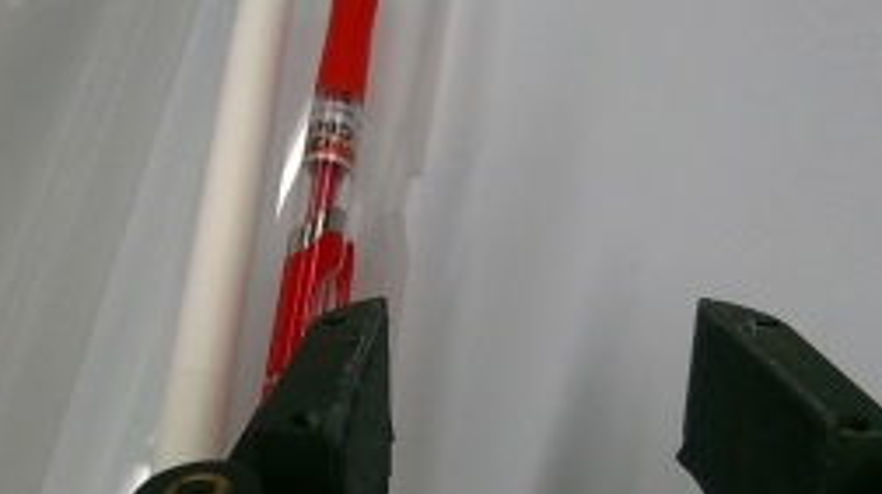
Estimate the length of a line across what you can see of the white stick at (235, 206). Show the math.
Physical span ~ 1.2 cm
Opposite edges: (201, 201), (256, 210)
Span in the image = sqrt((256 - 201)**2 + (210 - 201)**2) = 56 px
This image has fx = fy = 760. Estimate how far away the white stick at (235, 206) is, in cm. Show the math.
Depth = focal length * physical span / span in the image = 760 * 1.2 / 56 = 16.3 cm
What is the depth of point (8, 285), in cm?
17.5
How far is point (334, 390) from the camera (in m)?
0.081
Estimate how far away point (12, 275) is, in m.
0.176
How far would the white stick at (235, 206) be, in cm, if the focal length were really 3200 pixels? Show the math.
Depth = focal length * physical span / span in the image = 3200 * 1.2 / 56 = 68.6 cm
